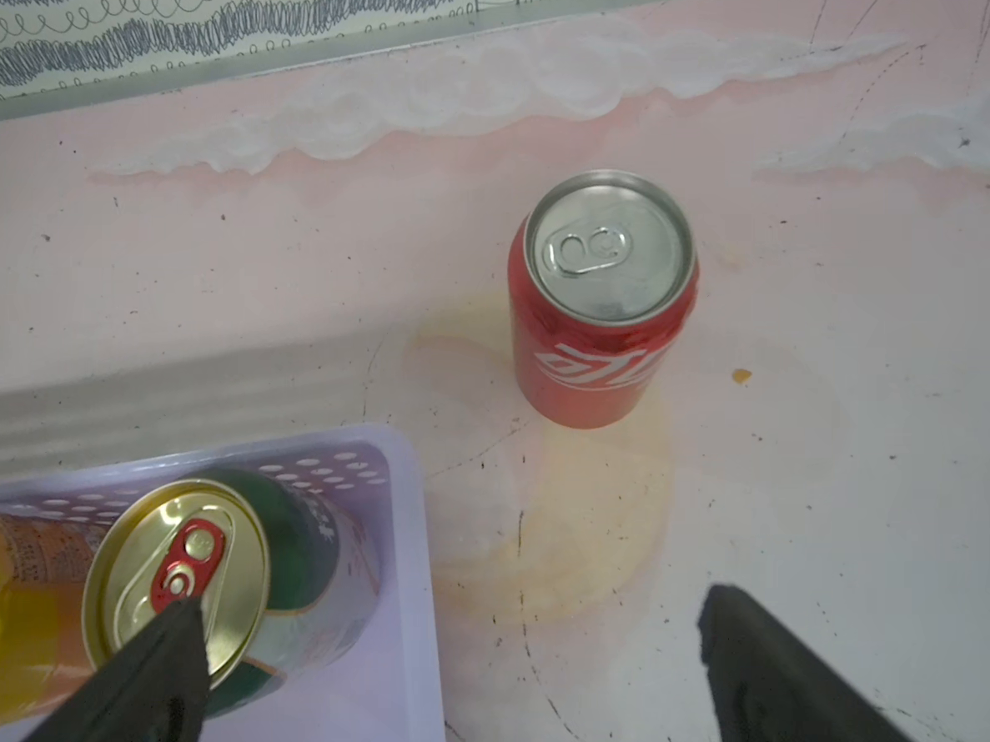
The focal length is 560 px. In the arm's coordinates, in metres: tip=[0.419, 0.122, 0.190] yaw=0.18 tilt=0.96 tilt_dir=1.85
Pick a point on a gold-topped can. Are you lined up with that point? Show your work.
Gold-topped can: pixel (193, 575)
Where the gripper would land, going straight down: (502, 624)
Gap right in the image ≈ -0.080 m
Gap up in the image ≈ 0.011 m
Image right, in the arm's axes = (cos(yaw), sin(yaw)) = (cos(0.18), sin(0.18)) = (0.984, 0.179)
Image up, in the arm's axes = (-sin(yaw), cos(yaw)) = (-0.179, 0.984)
Move = gap right × image right + gap up × image up = -0.080 × (0.984, 0.179) + 0.011 × (-0.179, 0.984) = (-0.081, -0.003) m
Goal = tip + move = (0.419, 0.122) + (-0.081, -0.003) = (0.338, 0.119) m
Distance to move = √((-0.081)² + (-0.003)²) = 0.081 m
Lined up (within 0.02 m)? 0.081 ≥ 0.02, so no
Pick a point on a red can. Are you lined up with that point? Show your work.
Red can: pixel (602, 308)
Where the gripper would land, going straight down: (502, 624)
Gap right in the image ≈ 0.039 m
Gap up in the image ≈ 0.082 m
Image right, in the arm's axes = (cos(yaw), sin(yaw)) = (cos(0.18), sin(0.18)) = (0.984, 0.179)
Image up, in the arm's axes = (-sin(yaw), cos(yaw)) = (-0.179, 0.984)
Move = gap right × image right + gap up × image up = 0.039 × (0.984, 0.179) + 0.082 × (-0.179, 0.984) = (0.024, 0.088) m
Goal = tip + move = (0.419, 0.122) + (0.024, 0.088) = (0.443, 0.210) m
Distance to move = √(0.024² + 0.088²) = 0.091 m
Lined up (within 0.02 m)? 0.091 ≥ 0.02, so no
